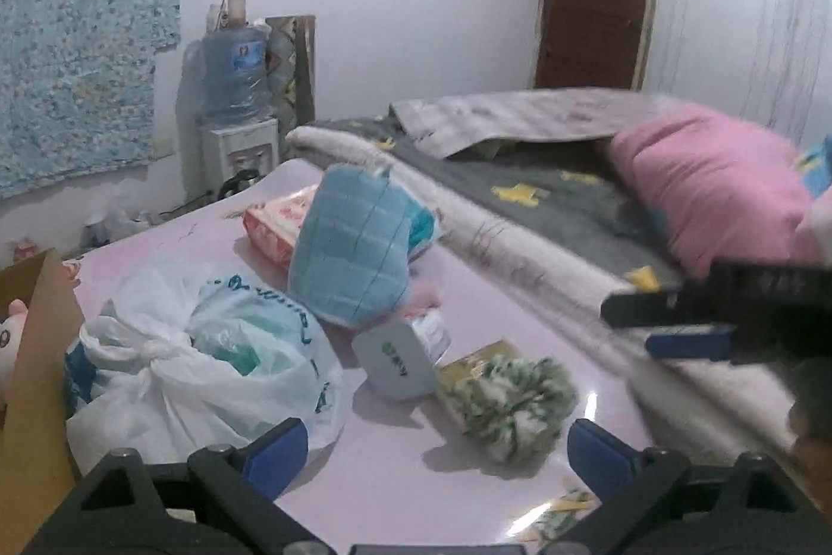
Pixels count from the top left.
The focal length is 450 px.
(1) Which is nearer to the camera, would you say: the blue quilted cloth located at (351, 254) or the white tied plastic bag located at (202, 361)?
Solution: The white tied plastic bag.
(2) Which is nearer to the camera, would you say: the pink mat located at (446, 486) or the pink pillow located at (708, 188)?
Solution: The pink mat.
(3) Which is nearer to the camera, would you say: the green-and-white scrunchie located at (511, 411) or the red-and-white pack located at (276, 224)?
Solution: The green-and-white scrunchie.
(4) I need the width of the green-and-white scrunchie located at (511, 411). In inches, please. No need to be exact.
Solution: 3 inches.
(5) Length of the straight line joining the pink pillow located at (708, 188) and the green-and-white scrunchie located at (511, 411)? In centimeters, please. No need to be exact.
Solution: 38 centimeters.
